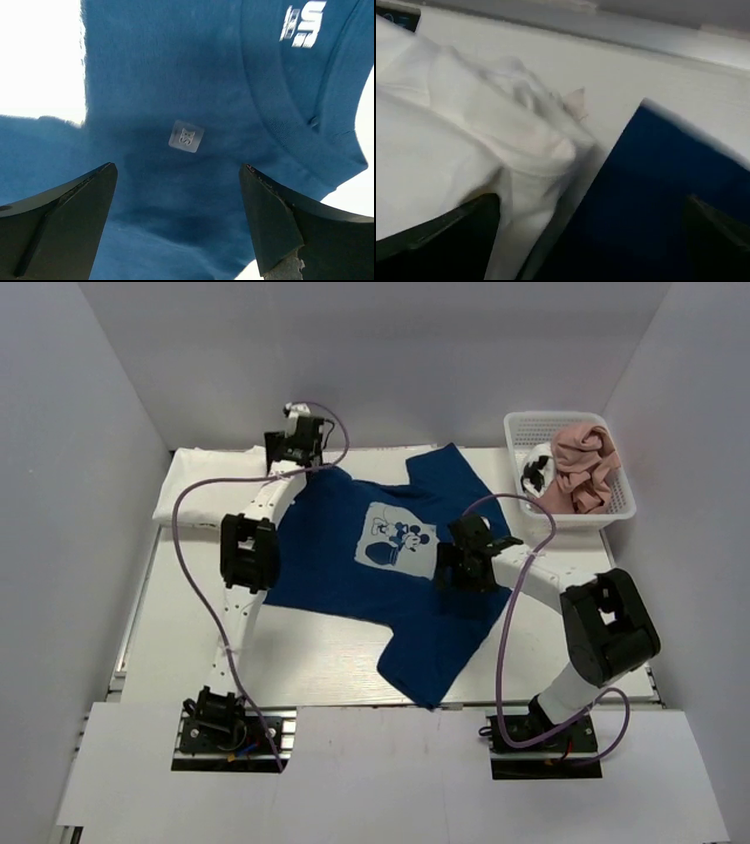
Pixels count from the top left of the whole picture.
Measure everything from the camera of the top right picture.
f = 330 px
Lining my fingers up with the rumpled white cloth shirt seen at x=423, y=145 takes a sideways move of 0.08 metres left.
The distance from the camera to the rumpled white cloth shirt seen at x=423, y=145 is 0.16 metres.
